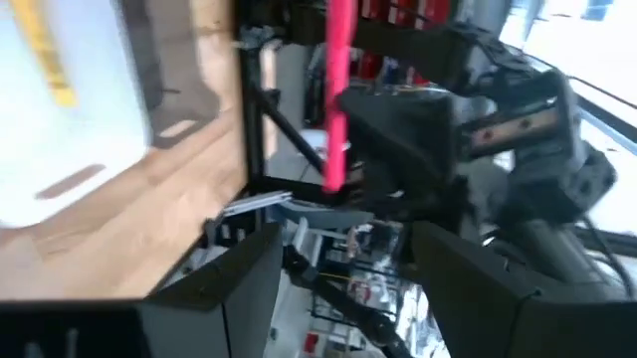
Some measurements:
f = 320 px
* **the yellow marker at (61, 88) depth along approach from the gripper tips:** 20.7 cm
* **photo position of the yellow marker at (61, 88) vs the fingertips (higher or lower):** higher
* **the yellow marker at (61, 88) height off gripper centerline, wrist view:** up: 3.7 cm
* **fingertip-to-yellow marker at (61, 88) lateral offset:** left: 24.9 cm
